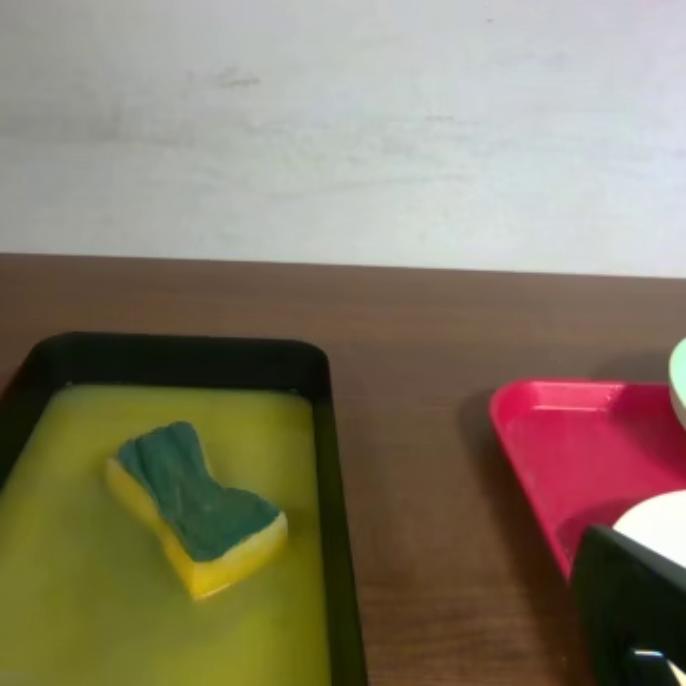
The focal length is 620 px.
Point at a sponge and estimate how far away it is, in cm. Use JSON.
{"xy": [199, 505], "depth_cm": 29.0}
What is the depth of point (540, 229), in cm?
60.0
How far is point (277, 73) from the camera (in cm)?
52.6
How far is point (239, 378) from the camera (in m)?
0.413
